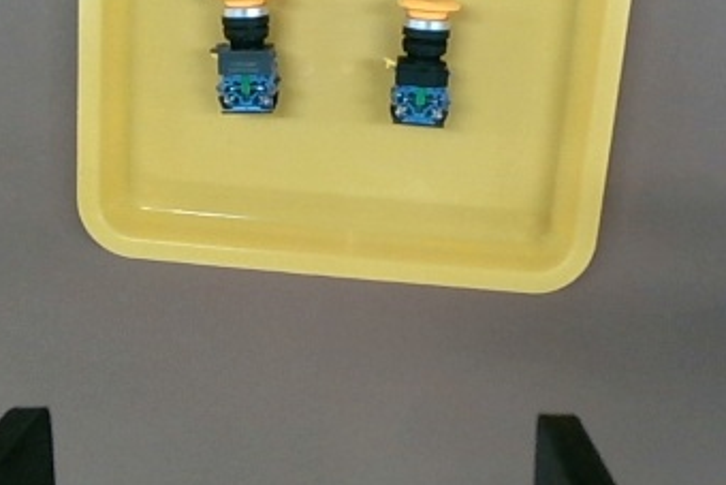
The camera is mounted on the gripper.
[request] whats the distance to the yellow tray at pixel 325,189 from the gripper fingers
Use cm. Number only.
[reply] 39.0
